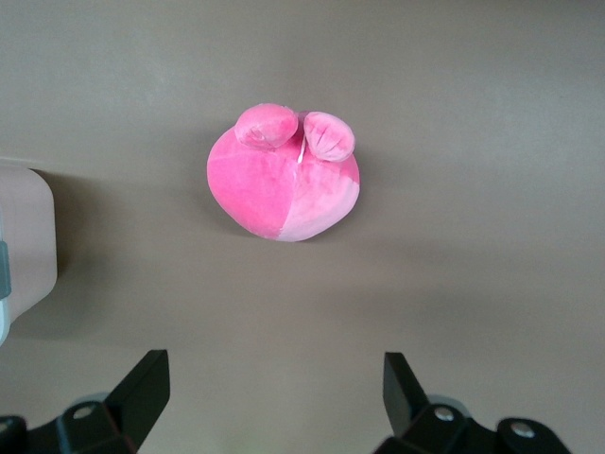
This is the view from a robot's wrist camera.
| the toy near <282, 169> vertical offset from gripper line, tool frame | up: 9.4 cm |
| the toy near <282, 169> distance along gripper axis | 22.2 cm |
